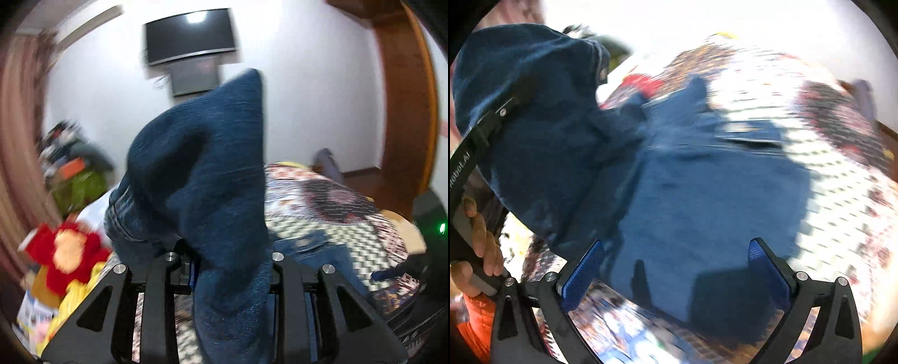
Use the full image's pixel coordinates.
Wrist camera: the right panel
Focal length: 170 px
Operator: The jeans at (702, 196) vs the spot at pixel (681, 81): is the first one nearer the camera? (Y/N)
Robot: Y
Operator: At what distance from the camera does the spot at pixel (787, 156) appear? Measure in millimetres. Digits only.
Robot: 188
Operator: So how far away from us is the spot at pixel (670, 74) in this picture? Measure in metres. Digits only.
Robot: 0.42
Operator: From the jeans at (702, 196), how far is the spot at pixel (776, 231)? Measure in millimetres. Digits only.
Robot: 92
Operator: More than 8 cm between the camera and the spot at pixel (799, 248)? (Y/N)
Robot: Y
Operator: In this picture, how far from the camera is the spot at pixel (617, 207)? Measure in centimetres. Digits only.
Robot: 21
